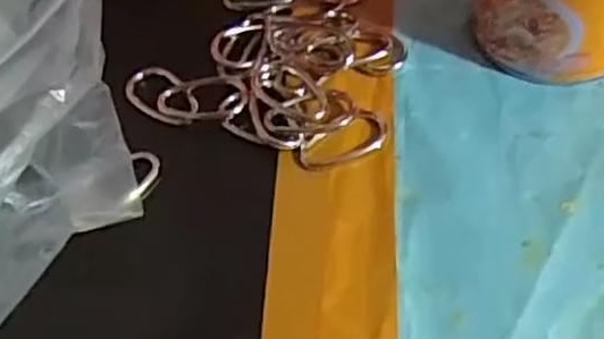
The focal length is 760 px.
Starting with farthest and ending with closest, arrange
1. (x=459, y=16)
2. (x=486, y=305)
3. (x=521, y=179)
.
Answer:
(x=459, y=16) > (x=521, y=179) > (x=486, y=305)

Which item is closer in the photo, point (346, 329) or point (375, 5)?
point (346, 329)

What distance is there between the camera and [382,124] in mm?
276

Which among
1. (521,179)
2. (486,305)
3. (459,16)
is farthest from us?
(459,16)

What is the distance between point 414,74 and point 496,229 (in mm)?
73

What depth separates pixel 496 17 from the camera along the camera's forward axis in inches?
10.66

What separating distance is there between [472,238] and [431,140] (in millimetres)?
42

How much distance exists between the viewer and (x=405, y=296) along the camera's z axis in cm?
23.7

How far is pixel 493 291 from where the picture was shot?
0.769ft

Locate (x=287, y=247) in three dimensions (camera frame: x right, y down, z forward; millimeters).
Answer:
(-5, 26, 253)

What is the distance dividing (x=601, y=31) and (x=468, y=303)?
0.11 meters

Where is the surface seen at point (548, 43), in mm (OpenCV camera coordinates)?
(87, -44, 263)

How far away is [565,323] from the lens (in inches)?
8.96

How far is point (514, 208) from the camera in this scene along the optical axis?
0.820ft

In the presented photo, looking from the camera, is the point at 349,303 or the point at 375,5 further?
the point at 375,5

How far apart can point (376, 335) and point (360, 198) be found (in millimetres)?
49

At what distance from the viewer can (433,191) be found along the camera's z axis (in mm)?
257

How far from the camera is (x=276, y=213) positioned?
26.1 centimetres

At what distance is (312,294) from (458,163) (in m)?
0.07

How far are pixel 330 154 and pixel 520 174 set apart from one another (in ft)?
0.22

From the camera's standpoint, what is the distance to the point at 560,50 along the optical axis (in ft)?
0.87

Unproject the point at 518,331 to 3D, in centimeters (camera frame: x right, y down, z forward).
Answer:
(6.5, 4.9, 22.7)

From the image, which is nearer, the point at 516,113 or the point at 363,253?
the point at 363,253
